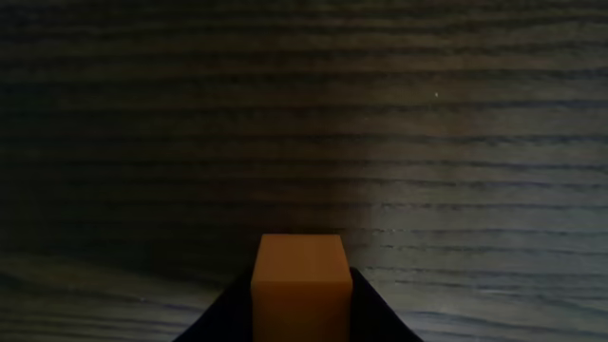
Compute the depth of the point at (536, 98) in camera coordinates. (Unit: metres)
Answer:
0.093 m
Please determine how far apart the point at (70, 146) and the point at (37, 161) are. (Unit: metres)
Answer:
0.012 m
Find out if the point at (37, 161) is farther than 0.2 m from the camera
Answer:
nope
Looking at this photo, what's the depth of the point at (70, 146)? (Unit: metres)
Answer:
0.093 m
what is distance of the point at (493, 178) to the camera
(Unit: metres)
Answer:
0.098 m
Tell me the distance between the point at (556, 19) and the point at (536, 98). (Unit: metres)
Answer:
0.022 m
